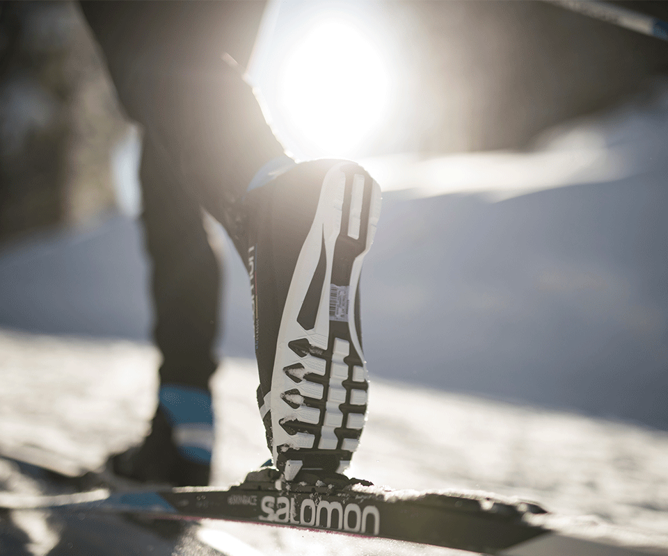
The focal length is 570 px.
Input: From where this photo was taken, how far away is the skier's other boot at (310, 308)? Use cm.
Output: 52 cm
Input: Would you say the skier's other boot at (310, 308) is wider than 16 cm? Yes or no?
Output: No
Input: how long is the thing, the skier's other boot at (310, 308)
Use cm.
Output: 28 cm
